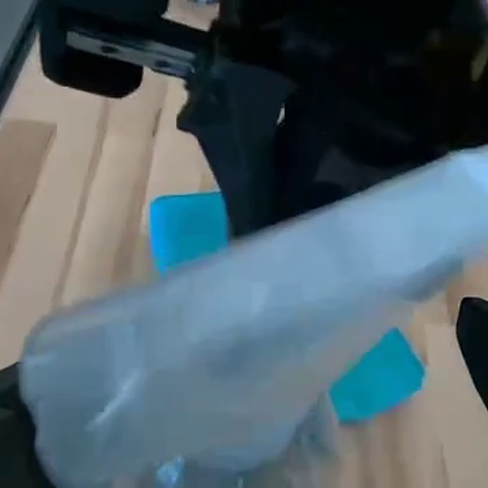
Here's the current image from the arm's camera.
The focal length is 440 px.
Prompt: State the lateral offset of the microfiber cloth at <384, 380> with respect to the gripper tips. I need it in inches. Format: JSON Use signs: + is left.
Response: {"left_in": -2.6}

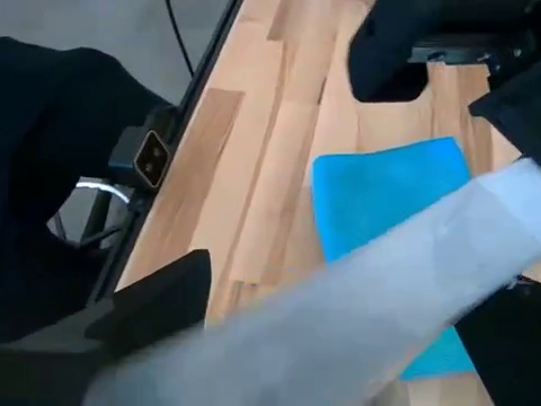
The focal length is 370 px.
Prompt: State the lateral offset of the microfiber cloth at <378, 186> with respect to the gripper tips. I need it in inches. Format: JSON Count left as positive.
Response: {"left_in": -2.5}

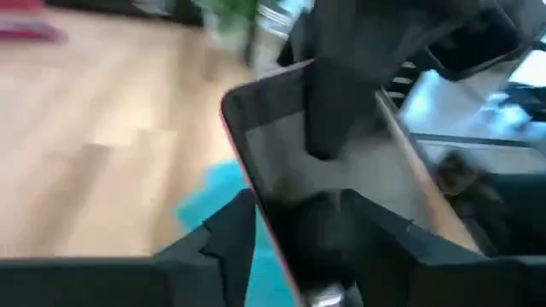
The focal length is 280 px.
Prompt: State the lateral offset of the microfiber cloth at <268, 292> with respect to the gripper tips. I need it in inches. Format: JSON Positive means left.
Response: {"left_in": 0.6}

